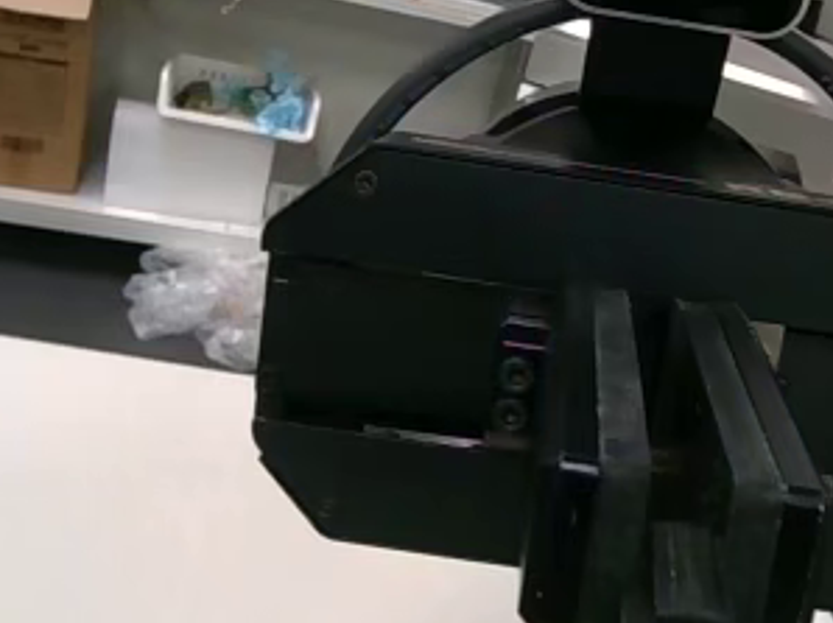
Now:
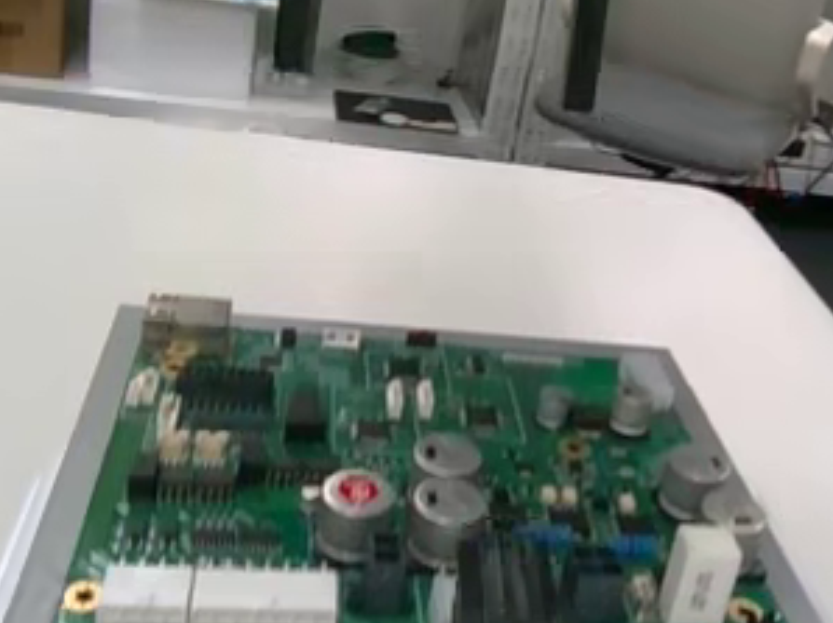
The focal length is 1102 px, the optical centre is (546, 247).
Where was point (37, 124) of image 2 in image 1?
[50, 370]
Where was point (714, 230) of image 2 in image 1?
hidden
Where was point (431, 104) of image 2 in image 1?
hidden
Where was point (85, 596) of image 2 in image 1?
out of view
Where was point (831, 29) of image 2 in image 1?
out of view
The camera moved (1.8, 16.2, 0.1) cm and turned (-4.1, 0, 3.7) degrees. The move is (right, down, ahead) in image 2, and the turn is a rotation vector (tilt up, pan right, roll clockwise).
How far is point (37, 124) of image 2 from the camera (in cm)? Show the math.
Same point in image 1: (50, 370)
Lens distortion: small
Without the rotation = (50, 370) rotated by (4.1, 0, -3.7) degrees = (60, 322)
Shift in y = 322 - 124 = 198 px
Pixels from centre = 322 - 247 = 75 px
Depth = (focal length * move down - pixels from centre * move ahead) / shift = (1102 * 16.2 - 75 * 0.1) / 198 = (17852.4 - 7.5) / 198 = 17844.9 / 198 = 90.1 cm
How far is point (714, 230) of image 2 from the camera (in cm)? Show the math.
Same point in image 1: hidden, so can't triangulate
Depth by eye ≈ 97.6 cm
